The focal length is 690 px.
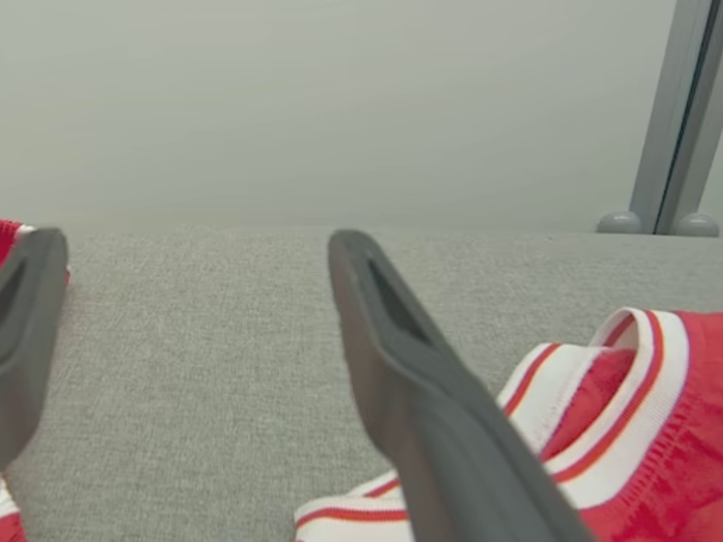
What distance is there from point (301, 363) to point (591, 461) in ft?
0.40

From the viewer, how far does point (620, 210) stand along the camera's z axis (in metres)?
0.75

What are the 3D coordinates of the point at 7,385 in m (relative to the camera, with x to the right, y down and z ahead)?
(-0.040, 0.014, 0.073)

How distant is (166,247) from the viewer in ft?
1.35

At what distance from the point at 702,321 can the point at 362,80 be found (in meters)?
0.46

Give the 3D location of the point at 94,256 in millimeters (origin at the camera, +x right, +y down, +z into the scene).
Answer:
(-161, -7, 398)

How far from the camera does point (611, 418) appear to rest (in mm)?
253

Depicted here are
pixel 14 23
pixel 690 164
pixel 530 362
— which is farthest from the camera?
pixel 690 164

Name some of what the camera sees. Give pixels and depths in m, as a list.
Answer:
- grey fabric-covered worktop (189, 349): 0.316 m

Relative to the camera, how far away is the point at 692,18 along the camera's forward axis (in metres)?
0.65

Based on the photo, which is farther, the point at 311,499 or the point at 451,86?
the point at 451,86

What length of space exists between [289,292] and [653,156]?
492 millimetres

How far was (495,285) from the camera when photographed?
0.38 meters

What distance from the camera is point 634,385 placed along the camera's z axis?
259 millimetres

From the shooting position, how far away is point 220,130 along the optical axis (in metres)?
0.70

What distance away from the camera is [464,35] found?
651 millimetres

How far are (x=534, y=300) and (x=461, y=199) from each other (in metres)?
0.38

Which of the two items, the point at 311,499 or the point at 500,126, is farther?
the point at 500,126
